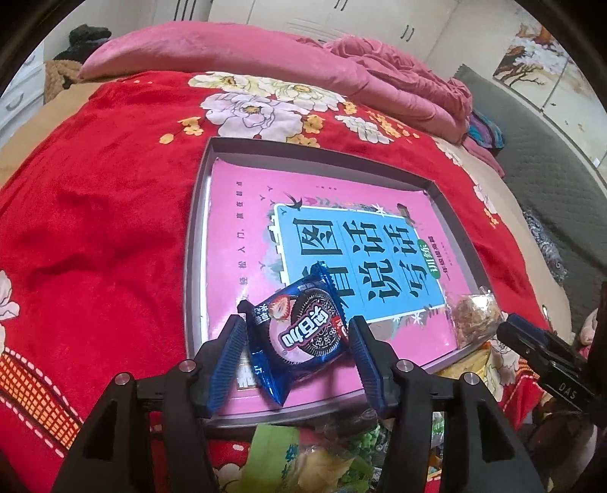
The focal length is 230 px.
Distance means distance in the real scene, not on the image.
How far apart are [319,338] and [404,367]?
2.42 inches

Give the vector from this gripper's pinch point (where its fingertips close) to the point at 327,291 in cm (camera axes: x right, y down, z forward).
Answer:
(1.8, -1.5, 1.7)

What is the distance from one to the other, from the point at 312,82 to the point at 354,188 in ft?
1.244

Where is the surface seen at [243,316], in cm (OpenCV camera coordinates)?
(-3.1, 3.2, 12.8)

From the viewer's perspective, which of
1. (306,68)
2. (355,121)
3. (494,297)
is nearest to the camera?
(494,297)

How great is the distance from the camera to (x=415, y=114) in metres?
0.578

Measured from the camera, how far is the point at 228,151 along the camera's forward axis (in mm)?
206

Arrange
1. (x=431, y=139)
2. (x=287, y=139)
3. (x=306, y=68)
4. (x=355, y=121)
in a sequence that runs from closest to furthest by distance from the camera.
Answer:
(x=287, y=139) < (x=355, y=121) < (x=306, y=68) < (x=431, y=139)

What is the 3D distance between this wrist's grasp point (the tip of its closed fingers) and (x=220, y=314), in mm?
51

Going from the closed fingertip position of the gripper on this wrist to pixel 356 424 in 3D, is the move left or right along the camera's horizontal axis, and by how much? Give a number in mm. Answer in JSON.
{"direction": "right", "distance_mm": 34}

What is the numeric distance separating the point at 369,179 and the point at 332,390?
0.779 ft

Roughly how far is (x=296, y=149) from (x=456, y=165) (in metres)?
0.454

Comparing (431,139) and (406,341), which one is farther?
(431,139)

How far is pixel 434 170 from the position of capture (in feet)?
1.174

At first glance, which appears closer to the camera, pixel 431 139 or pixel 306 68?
pixel 306 68

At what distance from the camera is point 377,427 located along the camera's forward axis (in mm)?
122

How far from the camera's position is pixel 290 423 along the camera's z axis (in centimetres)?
9.5

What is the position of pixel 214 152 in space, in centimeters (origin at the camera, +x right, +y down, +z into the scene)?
(-8.2, -10.4, 19.9)

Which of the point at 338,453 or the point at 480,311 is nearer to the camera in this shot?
the point at 338,453

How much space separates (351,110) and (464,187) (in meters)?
0.285

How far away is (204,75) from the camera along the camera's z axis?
0.324 m

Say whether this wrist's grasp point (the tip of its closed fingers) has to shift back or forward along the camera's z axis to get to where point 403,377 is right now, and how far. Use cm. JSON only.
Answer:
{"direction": "back", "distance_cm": 6.3}

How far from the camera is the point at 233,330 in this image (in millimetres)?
101

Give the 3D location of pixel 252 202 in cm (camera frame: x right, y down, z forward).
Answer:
(-4.0, -5.0, 19.8)

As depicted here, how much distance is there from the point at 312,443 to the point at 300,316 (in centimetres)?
8.4

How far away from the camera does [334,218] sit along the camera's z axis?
21.9cm

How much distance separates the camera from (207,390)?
0.213ft
